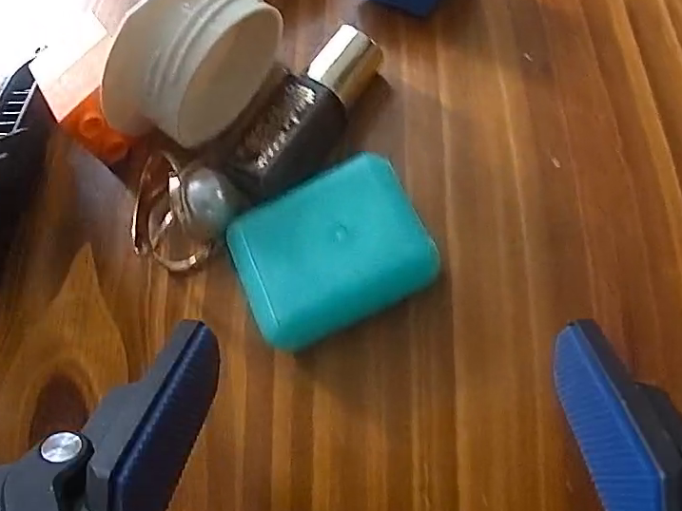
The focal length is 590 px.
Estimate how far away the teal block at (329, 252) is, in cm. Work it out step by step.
Actual span ≈ 5.0 cm
Endpoints: (246, 296), (414, 209)
Span in pixels = √((414 - 246)² + (296 - 209)²) = 189 px
Depth = focal length · actual span / span in pixels = 590 · 5.0 / 189 = 15.6 cm
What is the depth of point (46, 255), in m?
0.18
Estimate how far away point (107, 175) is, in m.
0.19
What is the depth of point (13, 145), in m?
0.18
